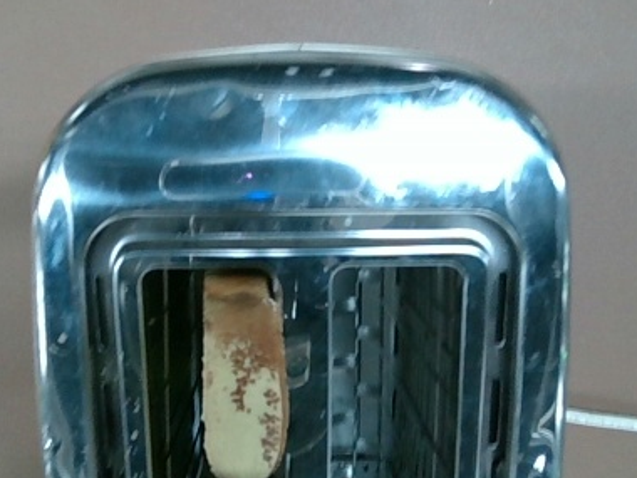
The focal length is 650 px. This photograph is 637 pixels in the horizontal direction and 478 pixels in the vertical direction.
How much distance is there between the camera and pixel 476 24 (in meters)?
0.342

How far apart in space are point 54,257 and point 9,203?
7.85 inches

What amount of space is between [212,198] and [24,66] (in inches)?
8.74

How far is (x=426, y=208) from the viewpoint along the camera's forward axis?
17.2 centimetres

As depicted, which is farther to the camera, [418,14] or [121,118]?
[418,14]

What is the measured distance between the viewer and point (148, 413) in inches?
7.16

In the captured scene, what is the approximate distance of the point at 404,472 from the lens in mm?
274

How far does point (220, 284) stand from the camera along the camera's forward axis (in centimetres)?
17.3

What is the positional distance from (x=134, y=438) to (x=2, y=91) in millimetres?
232

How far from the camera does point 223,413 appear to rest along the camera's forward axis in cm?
14.4

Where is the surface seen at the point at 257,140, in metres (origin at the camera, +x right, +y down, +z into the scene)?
(-0.016, -0.025, 0.166)

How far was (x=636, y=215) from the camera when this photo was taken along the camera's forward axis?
0.363m

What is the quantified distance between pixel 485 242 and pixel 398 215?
0.083ft

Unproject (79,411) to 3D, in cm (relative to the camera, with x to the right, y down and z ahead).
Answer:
(-6.7, 4.8, 17.7)

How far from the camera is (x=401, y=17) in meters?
0.340

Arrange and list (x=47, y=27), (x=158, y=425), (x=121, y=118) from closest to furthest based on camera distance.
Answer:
(x=121, y=118)
(x=158, y=425)
(x=47, y=27)

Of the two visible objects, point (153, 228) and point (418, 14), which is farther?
point (418, 14)
